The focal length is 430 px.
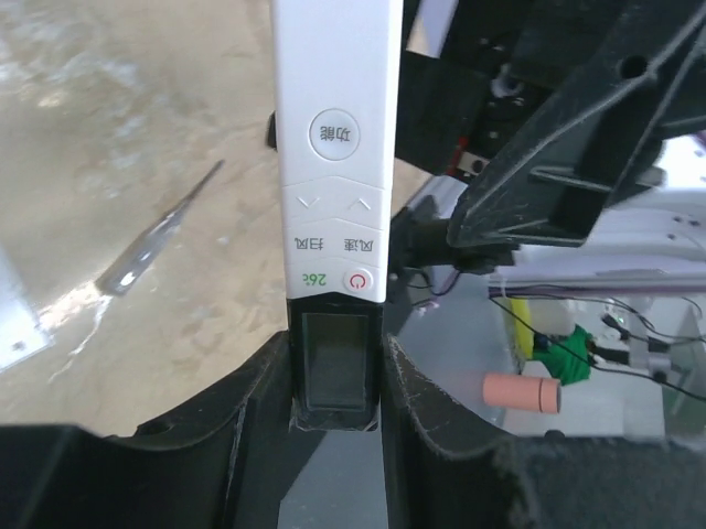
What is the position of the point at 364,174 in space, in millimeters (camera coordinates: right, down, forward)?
(1, -23, 106)

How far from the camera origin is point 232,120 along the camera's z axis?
353 mm

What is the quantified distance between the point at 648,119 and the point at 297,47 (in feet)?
0.422

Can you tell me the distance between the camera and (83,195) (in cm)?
25.6

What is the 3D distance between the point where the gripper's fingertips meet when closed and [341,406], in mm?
26

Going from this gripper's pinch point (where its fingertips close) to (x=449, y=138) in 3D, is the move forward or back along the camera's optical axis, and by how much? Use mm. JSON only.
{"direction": "forward", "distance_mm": 49}

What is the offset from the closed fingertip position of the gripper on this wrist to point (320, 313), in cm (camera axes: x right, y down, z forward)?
(-0.3, -1.1, -2.6)

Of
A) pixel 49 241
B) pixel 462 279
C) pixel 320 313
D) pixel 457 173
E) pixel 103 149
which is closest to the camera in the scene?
pixel 320 313

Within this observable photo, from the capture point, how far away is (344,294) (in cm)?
12.0

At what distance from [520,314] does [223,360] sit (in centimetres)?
82.2

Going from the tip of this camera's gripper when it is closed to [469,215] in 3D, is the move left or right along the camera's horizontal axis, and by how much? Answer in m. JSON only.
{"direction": "right", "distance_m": 0.042}

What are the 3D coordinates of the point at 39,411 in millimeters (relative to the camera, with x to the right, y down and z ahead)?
(-177, 79, 235)

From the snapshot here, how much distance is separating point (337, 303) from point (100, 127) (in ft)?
0.766

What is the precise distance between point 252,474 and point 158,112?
29.7 centimetres

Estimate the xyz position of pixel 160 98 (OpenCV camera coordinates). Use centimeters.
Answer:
(-14.1, -11.9, 30.0)

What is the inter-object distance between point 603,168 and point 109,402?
29.6 cm

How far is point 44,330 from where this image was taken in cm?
23.7

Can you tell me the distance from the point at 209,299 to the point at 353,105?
26.5 cm

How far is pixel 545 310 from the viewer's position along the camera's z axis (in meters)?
1.038

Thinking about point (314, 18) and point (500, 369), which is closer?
point (314, 18)

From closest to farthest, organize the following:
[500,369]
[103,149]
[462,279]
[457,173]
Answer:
[457,173], [103,149], [462,279], [500,369]

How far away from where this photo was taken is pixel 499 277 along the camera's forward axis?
884 mm

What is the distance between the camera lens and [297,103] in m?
0.099

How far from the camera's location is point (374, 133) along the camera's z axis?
0.334 ft

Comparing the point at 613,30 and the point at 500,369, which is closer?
the point at 613,30

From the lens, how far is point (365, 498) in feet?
1.596

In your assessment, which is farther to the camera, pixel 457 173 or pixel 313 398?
pixel 457 173
